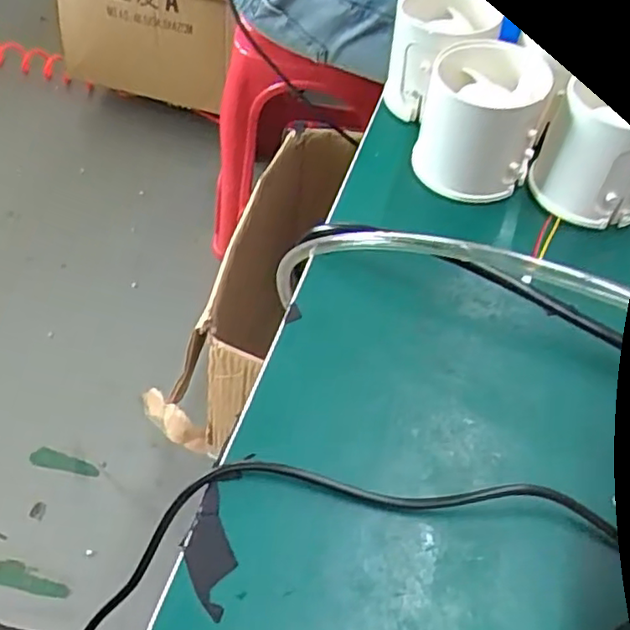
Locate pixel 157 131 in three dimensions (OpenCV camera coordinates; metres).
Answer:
(-0.364, -0.425, 1.529)

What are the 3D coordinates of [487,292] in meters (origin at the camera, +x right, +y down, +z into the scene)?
(0.072, -0.009, 0.276)

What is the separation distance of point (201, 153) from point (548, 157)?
3.893 feet

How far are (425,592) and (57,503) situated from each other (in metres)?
0.89

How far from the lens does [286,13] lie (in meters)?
0.87

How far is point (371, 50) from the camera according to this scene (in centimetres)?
87.3

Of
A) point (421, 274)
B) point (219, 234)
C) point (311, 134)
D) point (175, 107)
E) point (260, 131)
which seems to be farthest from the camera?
point (175, 107)

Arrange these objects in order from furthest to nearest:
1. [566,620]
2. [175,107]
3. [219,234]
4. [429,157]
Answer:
[175,107]
[219,234]
[429,157]
[566,620]

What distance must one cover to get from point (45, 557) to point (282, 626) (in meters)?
0.84

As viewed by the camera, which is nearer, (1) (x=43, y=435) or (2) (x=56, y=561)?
(2) (x=56, y=561)

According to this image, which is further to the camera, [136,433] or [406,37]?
[136,433]

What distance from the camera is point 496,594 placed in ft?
0.67

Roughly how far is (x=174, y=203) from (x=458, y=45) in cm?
117.6

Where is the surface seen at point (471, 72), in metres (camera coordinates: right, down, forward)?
(0.075, -0.116, 0.316)

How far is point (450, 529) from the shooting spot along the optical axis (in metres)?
0.21

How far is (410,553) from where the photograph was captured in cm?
20.9

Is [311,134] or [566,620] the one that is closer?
[566,620]

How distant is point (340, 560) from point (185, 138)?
1382 millimetres

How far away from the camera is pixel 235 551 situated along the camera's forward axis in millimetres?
210

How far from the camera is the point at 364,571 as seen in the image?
0.21 m

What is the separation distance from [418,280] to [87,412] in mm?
934

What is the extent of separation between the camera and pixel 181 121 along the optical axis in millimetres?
1526

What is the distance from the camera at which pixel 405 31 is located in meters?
0.32
